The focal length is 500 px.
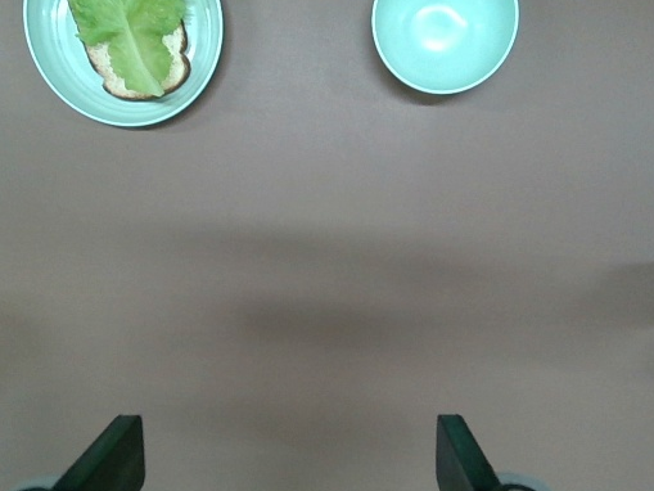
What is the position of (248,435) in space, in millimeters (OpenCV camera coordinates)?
(-95, 230, 606)

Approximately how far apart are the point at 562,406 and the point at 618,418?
0.071 m

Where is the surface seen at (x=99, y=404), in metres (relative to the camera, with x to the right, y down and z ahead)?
(-0.275, 0.192, 0.599)

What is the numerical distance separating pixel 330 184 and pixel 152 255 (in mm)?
217

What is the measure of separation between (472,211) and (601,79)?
191mm

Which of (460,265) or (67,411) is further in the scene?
(67,411)

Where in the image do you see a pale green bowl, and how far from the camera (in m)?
(445, 16), 0.497 m

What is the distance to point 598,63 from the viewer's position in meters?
0.516

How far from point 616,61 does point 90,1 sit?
0.538m

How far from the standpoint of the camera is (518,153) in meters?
0.536

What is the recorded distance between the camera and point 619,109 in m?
0.525

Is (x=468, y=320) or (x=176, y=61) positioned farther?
(x=468, y=320)

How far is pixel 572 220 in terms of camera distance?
0.550 metres

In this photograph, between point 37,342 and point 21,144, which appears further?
point 37,342

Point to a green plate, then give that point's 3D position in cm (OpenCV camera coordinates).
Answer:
[206,22], at (-12.3, -22.8, 50.2)

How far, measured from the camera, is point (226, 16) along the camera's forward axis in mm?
510

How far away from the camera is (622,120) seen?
528mm

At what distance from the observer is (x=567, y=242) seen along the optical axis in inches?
21.84

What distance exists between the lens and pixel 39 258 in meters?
0.563
